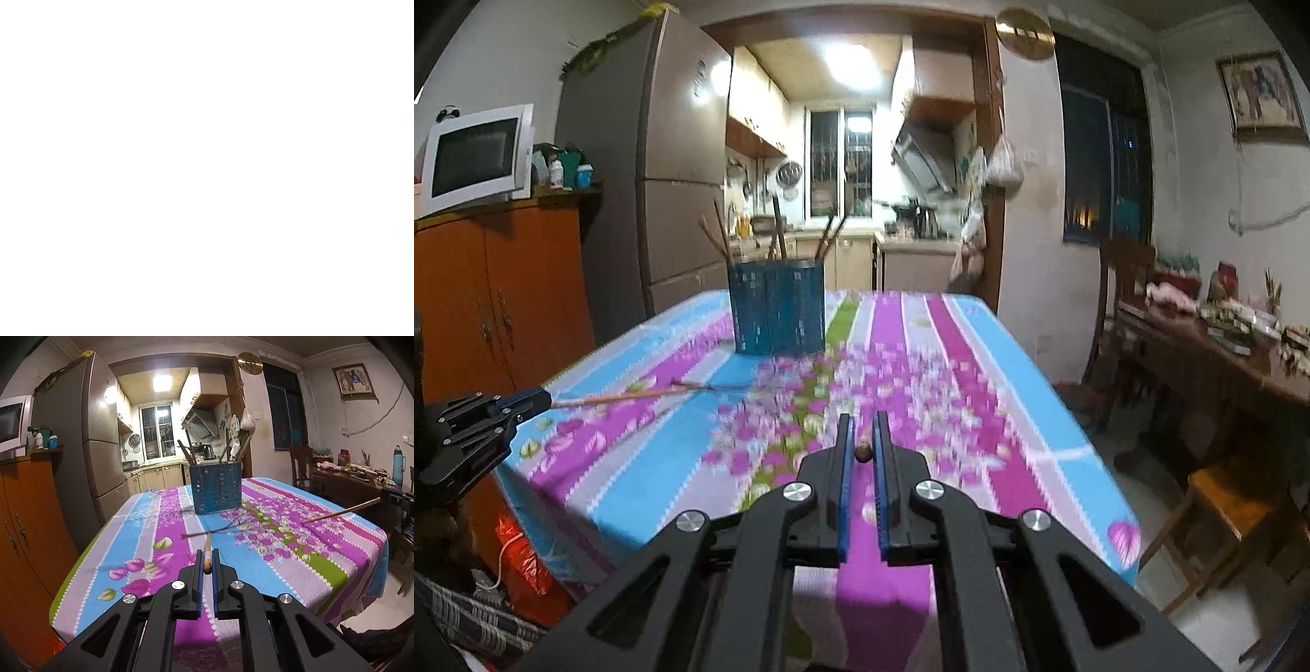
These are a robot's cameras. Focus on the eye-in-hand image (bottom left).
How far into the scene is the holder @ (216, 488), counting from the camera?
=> About 44.1 centimetres.
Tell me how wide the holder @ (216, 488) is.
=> About 14.6 centimetres.
